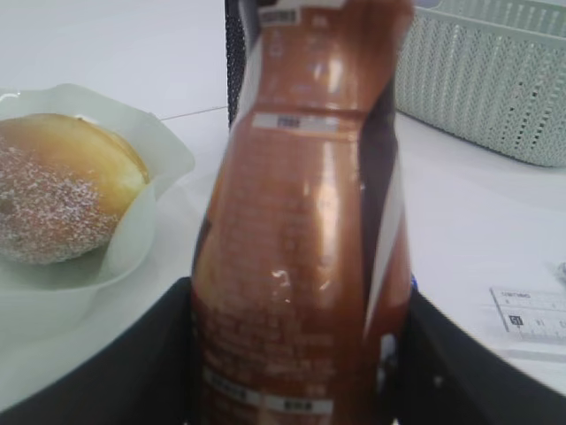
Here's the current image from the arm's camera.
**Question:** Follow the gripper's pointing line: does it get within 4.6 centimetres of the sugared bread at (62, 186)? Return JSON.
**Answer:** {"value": false}

